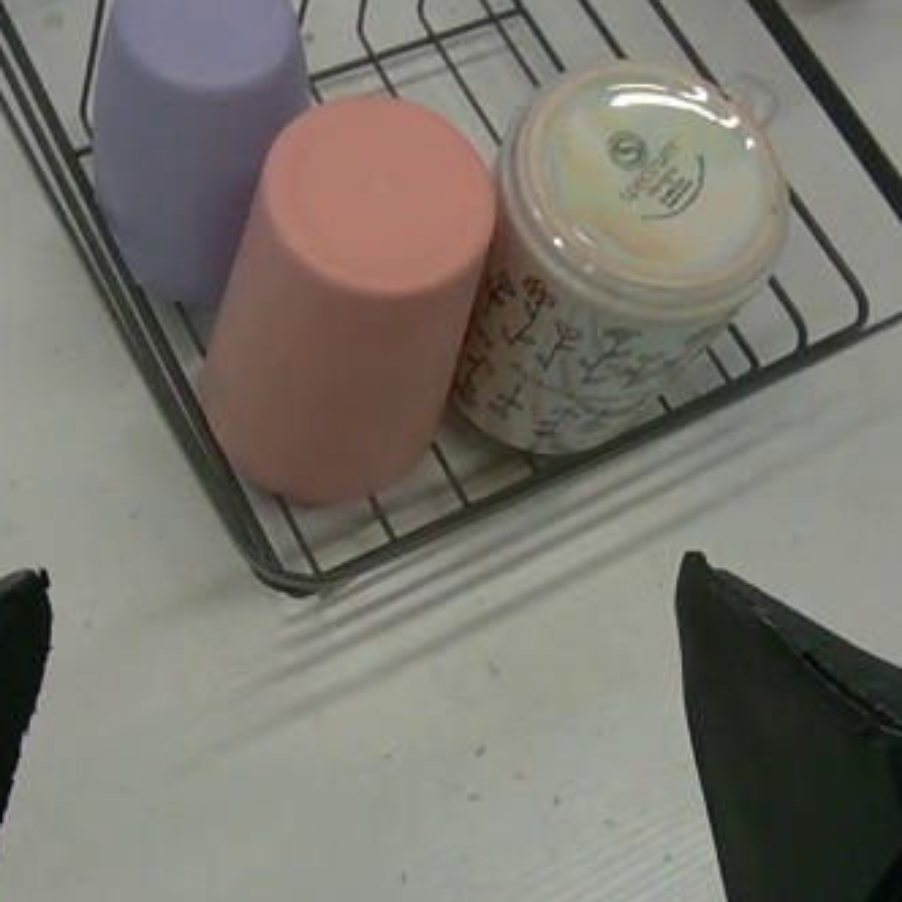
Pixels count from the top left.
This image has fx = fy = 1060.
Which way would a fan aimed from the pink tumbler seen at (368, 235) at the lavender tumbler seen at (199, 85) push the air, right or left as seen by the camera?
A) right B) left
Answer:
B
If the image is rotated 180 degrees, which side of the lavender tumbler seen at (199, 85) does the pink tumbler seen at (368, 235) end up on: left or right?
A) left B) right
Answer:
A
